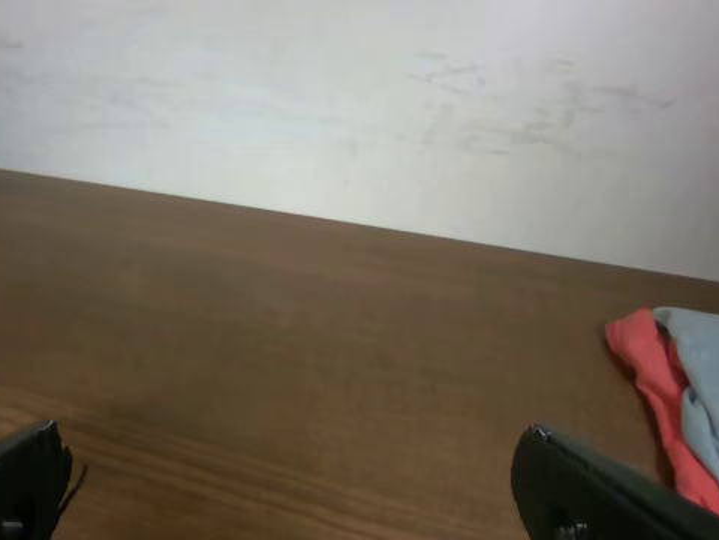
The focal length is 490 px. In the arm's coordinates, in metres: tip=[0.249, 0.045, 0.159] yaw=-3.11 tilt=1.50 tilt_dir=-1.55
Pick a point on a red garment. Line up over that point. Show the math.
Red garment: pixel (638, 344)
Spot straight below the gripper: below the image
Gap right in the image ≈ 0.295 m
Gap up in the image ≈ 0.249 m
Image right, in the arm's axes = (cos(yaw), sin(yaw)) = (cos(-3.11), sin(-3.11)) = (-1.000, -0.032)
Image up, in the arm's axes = (-sin(yaw), cos(yaw)) = (0.032, -1.000)
Move = gap right × image right + gap up × image up = 0.295 × (-1.000, -0.032) + 0.249 × (0.032, -1.000) = (-0.287, -0.258) m
Target = tip + move = (0.249, 0.045) + (-0.287, -0.258) = (-0.038, -0.213) m
Distance to move = √((-0.287)² + (-0.258)²) = 0.386 m
Lined up before moving (within 0.02 m)? 0.386 ≥ 0.02, so no
